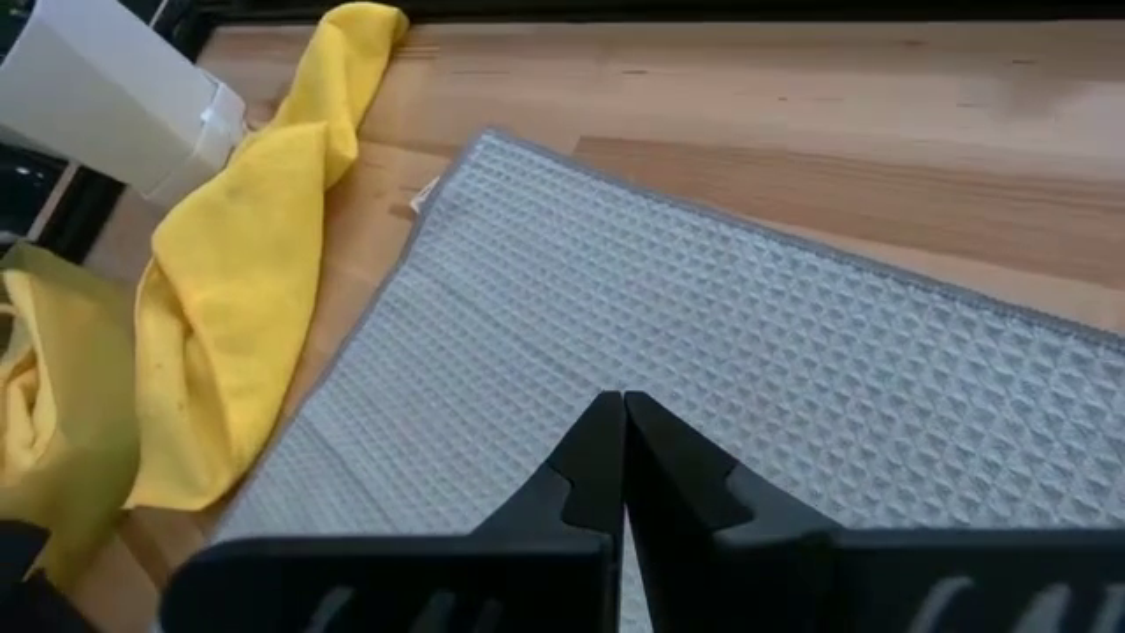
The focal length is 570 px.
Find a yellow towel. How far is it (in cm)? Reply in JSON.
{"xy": [229, 282], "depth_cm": 35.1}
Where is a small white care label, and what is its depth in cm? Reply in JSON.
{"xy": [424, 194], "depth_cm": 34.9}
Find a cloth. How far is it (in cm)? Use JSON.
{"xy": [67, 419], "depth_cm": 36.2}
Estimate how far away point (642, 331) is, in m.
0.250
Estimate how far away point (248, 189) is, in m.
0.359
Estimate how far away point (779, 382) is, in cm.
21.5
